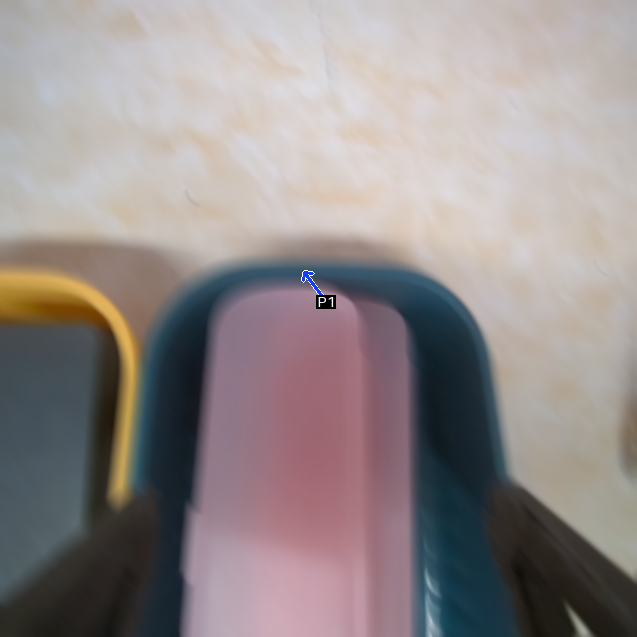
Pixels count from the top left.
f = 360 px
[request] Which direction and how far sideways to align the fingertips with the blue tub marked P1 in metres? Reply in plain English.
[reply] In the left-right direction, the blue tub marked P1 is displaced from the claw by 0.013 m left.
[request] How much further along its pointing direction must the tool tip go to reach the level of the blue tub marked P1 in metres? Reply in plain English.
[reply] The approach-axis offset between the TCP and the blue tub marked P1 is 0.114 m.
